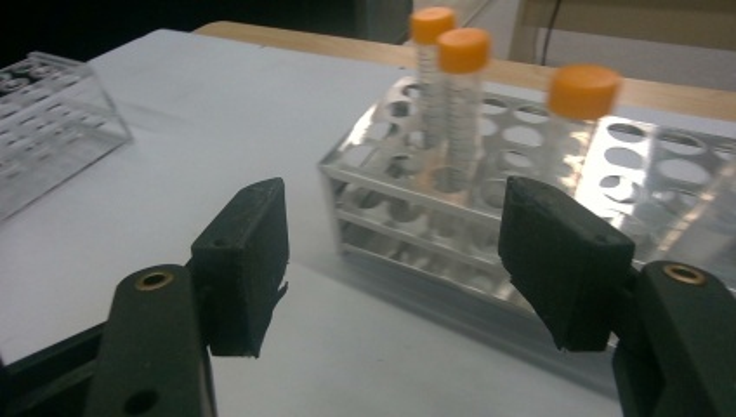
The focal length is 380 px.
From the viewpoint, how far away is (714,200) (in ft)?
0.511

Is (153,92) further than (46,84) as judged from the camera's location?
Yes

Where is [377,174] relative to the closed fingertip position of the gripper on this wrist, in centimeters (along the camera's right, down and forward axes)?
(-0.4, -2.3, 7.1)

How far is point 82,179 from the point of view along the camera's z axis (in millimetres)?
314

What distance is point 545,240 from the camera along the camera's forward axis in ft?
0.269

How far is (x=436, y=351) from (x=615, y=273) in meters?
0.137

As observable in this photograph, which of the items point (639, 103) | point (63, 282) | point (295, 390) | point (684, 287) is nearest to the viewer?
point (684, 287)

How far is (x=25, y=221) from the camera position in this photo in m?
0.282

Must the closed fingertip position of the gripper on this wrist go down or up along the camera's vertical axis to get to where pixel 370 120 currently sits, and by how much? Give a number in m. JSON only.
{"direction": "up", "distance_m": 0.057}

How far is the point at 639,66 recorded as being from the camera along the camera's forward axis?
176.8cm

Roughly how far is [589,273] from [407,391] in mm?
134

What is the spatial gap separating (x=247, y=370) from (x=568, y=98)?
18.7cm

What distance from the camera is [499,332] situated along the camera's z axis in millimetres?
197

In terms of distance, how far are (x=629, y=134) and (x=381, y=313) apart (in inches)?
6.29

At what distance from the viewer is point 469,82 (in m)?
0.156

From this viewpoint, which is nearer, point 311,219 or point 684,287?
point 684,287

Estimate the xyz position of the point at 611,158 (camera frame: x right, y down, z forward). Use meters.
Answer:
(0.116, -0.023, 0.178)

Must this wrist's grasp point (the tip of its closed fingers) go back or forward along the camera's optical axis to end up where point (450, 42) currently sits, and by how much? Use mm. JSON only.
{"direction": "forward", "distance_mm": 37}

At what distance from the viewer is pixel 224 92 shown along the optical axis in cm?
40.8

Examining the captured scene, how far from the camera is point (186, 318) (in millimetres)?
59

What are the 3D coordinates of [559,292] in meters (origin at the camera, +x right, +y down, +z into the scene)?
(0.040, 0.018, 0.079)

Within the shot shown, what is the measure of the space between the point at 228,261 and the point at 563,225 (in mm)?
66

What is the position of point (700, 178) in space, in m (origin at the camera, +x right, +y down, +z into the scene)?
(0.147, -0.013, 0.166)

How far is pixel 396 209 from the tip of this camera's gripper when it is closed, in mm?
84

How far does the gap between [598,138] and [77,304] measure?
311 millimetres

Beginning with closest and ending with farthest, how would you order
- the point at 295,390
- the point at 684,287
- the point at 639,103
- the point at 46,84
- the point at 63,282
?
the point at 684,287 → the point at 295,390 → the point at 63,282 → the point at 46,84 → the point at 639,103

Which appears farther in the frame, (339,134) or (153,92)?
(153,92)
